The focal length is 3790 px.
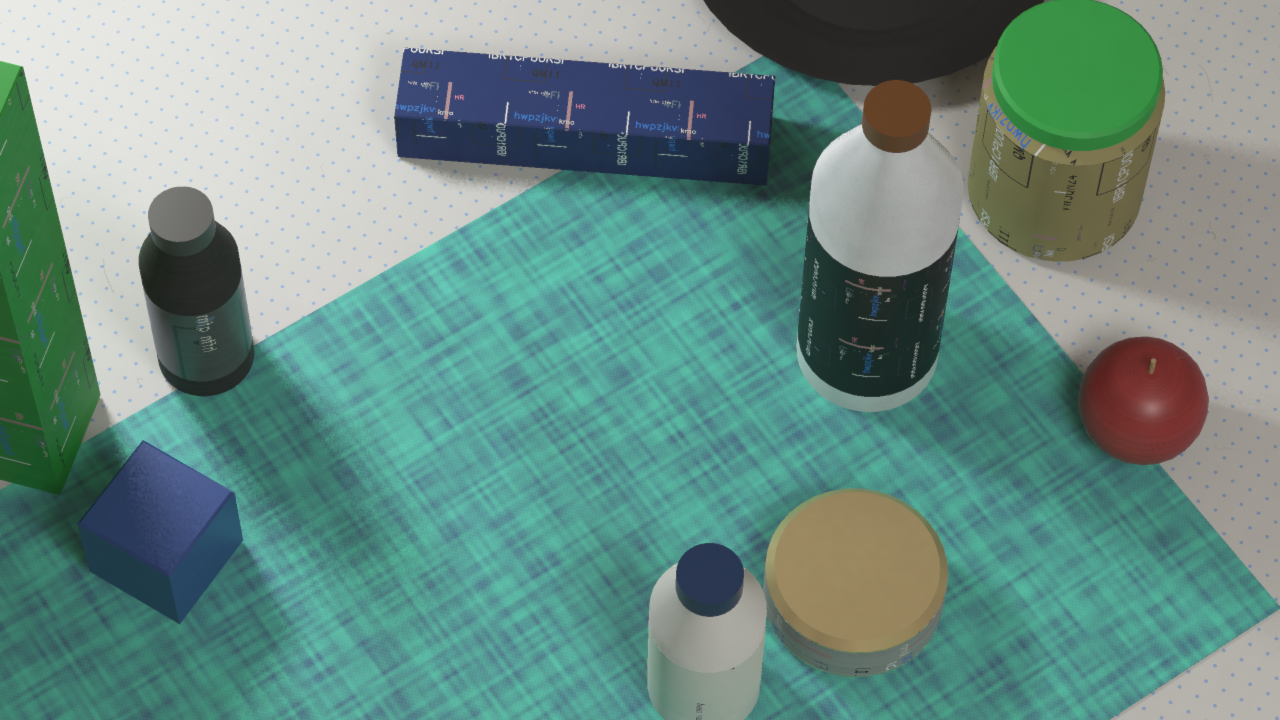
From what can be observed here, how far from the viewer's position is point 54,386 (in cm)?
175.6

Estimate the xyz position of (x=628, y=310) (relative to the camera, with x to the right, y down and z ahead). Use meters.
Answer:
(-0.006, -0.024, 1.866)

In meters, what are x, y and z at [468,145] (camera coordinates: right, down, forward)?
(-0.086, -0.107, 1.893)

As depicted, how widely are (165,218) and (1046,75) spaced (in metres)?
0.421

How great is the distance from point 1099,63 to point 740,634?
338 millimetres

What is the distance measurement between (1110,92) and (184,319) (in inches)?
17.71

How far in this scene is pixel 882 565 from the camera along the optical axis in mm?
1760

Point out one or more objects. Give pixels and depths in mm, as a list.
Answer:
- jar (1066, 130): 1785 mm

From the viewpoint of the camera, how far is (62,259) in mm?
1718

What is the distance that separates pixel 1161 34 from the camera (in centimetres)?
195.1

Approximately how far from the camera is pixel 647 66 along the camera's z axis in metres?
1.891

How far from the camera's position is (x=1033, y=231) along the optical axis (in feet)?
6.092

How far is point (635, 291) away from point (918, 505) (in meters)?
0.180

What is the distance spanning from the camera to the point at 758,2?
1945 millimetres

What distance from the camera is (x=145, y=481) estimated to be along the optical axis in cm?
175.8

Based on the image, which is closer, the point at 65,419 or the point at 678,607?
the point at 678,607

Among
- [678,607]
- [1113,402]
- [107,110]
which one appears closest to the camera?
[678,607]

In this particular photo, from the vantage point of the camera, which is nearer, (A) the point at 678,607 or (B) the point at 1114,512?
(A) the point at 678,607
